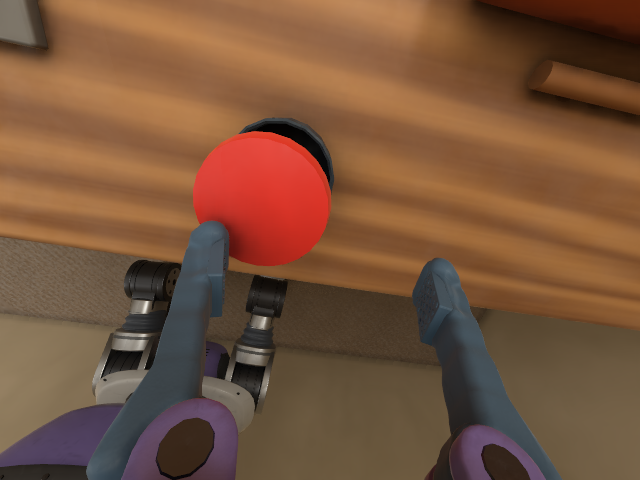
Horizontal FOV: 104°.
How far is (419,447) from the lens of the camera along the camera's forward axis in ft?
3.497

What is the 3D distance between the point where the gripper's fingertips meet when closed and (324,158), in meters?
0.106

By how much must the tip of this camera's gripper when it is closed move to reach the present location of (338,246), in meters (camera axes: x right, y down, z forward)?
(0.015, -0.005, 0.113)

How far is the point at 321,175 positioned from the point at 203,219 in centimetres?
6.2

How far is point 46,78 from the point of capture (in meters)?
0.183

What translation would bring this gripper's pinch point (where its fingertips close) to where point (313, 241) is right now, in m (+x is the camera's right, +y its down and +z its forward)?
(-0.007, -0.011, -0.004)

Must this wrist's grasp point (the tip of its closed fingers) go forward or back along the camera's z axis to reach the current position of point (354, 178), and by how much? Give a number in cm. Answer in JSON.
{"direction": "forward", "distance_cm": 8.3}

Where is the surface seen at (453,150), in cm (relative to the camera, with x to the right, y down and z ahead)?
(11.1, -7.4, 20.8)

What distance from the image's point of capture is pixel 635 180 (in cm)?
22.2

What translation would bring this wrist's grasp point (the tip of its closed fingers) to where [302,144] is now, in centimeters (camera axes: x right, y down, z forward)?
(-1.8, -8.9, 6.6)

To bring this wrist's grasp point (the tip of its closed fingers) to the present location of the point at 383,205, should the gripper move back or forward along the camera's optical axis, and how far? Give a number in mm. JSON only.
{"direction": "forward", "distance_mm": 94}

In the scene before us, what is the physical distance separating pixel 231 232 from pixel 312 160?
0.175ft

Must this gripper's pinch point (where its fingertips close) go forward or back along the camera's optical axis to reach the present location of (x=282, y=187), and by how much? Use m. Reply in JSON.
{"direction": "back", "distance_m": 0.021}

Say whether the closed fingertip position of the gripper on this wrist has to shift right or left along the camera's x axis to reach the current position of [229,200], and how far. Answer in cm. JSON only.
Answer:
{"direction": "left", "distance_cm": 4.6}

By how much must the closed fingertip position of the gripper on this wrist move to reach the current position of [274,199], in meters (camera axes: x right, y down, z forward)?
(-0.025, -0.031, -0.018)

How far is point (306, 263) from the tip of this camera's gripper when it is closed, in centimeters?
12.3

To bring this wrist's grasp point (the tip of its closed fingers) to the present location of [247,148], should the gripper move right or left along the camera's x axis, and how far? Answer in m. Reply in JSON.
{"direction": "left", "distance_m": 0.035}

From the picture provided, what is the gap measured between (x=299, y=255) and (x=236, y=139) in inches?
2.50

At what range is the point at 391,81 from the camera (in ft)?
0.610

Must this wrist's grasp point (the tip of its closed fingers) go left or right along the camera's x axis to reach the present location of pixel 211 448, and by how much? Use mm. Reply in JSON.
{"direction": "left", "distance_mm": 23}
